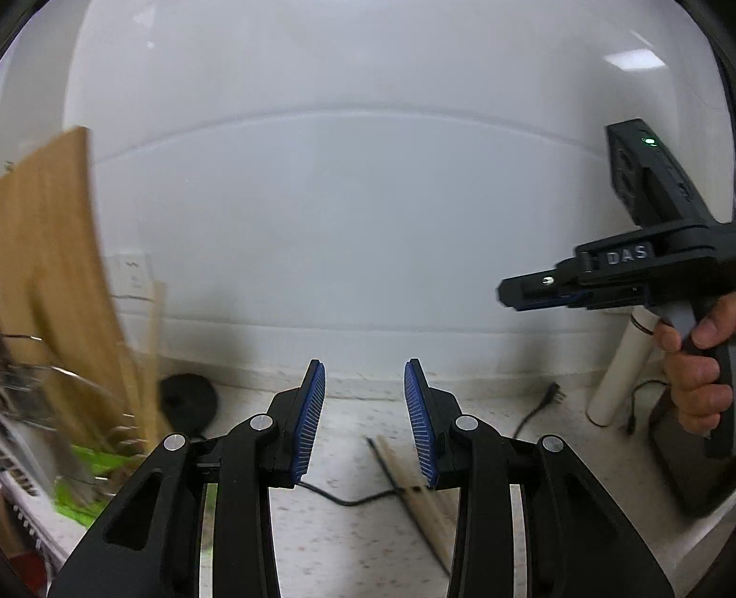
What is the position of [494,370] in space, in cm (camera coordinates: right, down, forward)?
(21.5, 12.0, 45.3)

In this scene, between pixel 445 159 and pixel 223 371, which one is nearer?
pixel 445 159

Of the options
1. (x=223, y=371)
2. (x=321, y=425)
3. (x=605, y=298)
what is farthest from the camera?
(x=223, y=371)

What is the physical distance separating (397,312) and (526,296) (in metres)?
0.248

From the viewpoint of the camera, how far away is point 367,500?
298 millimetres

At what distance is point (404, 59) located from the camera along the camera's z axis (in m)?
0.256

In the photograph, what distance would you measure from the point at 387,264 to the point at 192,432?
37.8cm

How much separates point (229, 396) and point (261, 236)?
27.9 cm

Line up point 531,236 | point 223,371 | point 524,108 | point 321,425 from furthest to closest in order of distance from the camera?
point 223,371 → point 321,425 → point 531,236 → point 524,108

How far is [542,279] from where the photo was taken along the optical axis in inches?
6.23

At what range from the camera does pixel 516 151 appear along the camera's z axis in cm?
30.0

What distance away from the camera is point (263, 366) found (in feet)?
1.495

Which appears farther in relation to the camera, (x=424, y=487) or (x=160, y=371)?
(x=160, y=371)

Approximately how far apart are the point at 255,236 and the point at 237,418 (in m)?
0.280

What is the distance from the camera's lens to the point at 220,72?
25.7cm

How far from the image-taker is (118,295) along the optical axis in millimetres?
408

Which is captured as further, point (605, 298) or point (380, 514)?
point (380, 514)

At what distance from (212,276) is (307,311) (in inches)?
6.13

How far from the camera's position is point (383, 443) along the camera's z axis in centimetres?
38.2

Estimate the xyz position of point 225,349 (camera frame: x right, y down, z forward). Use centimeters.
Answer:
(-24.2, 8.6, 44.8)

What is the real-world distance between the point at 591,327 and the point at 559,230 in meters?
0.211

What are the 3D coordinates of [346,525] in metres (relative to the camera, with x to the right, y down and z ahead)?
(-0.023, 0.264, 0.264)

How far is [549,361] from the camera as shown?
1.465 ft
